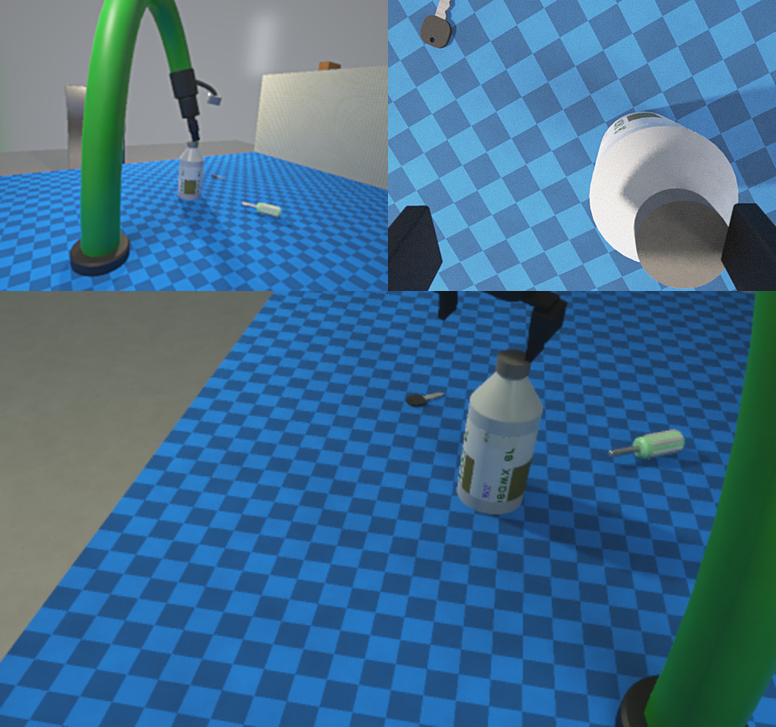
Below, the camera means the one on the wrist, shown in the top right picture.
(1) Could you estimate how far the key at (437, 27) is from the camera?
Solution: ~247 mm
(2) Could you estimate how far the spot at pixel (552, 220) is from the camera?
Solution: ~267 mm
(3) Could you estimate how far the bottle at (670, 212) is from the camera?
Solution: ~101 mm
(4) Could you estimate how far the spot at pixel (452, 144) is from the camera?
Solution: ~265 mm
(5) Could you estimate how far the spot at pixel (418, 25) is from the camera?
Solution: ~251 mm
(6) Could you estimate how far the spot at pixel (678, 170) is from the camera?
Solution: ~123 mm
